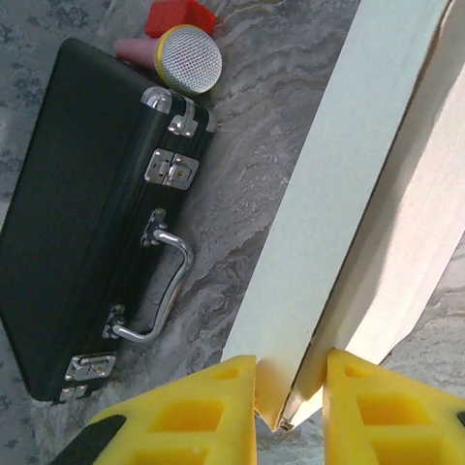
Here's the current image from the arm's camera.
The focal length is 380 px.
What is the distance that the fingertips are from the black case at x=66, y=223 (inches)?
Roughly 11.6 in
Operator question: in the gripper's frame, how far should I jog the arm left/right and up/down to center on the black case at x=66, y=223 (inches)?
Left: 7.4 in, down: 2.3 in
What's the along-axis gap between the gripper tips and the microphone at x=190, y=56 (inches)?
Roughly 9.8 in
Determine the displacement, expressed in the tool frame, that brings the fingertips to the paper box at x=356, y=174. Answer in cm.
Right: 1.6 cm, up: 4.6 cm, forward: 1.7 cm
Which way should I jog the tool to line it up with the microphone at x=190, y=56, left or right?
Left
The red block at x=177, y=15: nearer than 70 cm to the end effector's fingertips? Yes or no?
Yes
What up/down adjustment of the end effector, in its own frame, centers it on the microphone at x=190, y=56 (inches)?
Up: 2.7 in
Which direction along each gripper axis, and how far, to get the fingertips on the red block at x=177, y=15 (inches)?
Left: 3.7 in, up: 4.0 in, forward: 11.6 in
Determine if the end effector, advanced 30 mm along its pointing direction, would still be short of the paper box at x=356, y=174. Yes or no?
No
